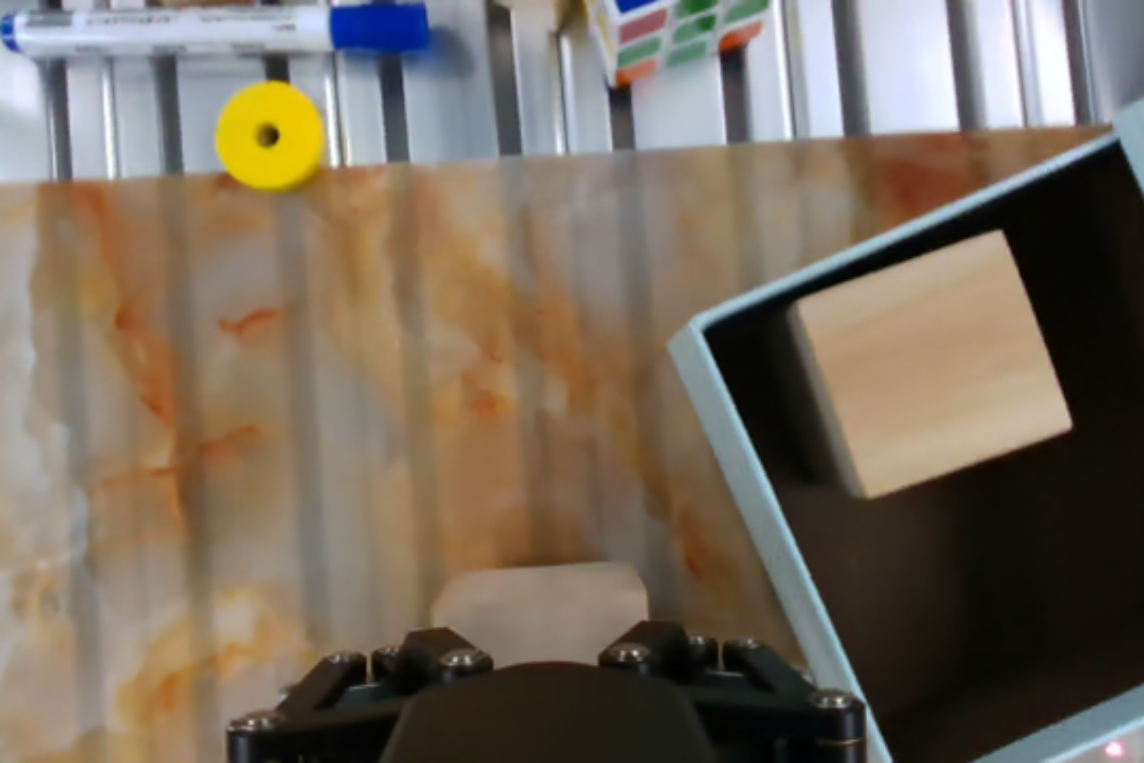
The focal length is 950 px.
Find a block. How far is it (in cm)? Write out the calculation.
Location: (918, 340)
Opposite edges: (815, 405), (1039, 328)
Size in pixels = √((1039 - 815)² + (405 - 328)²) = 237 px
Actual size ≈ 6.4 cm
Distance = focal length · actual size / size in pixels = 950 · 6.4 / 237 = 25.7 cm
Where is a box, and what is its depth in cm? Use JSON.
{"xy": [1003, 596], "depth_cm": 31.2}
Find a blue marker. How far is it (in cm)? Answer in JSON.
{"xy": [159, 34], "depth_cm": 32.3}
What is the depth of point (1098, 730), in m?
0.25
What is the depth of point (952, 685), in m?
0.31
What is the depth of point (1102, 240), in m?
0.27
